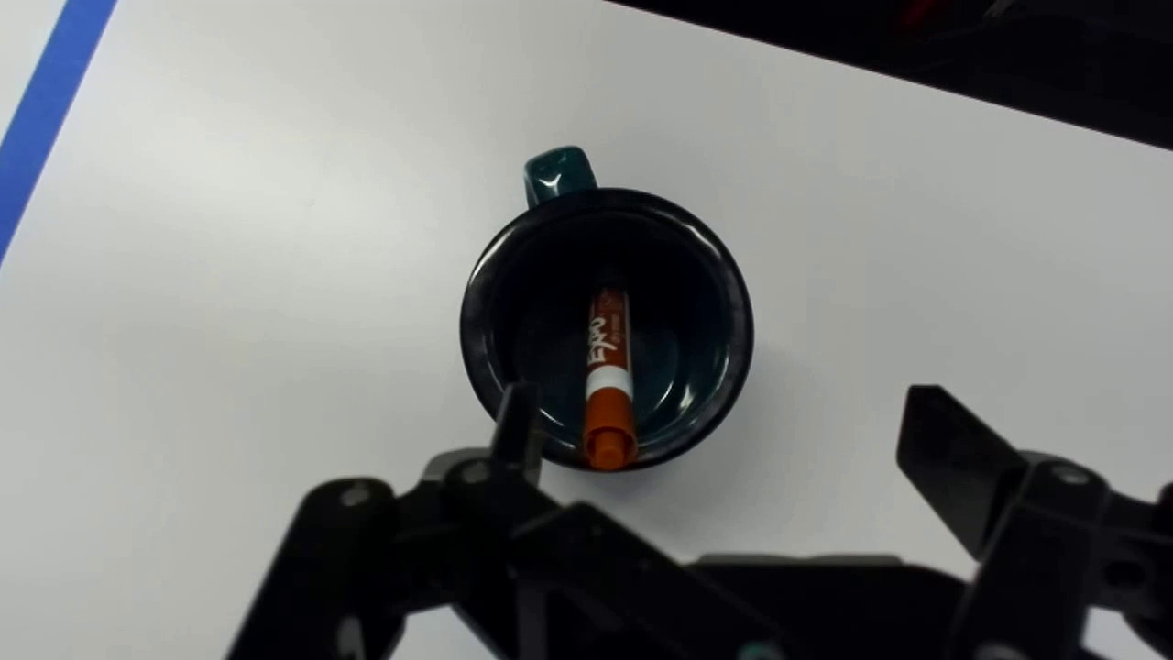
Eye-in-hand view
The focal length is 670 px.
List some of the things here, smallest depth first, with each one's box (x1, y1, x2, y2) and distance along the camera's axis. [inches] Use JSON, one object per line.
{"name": "orange Expo marker", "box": [583, 270, 637, 470], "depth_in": 8.4}
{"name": "dark green mug", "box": [460, 147, 753, 469], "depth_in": 11.7}

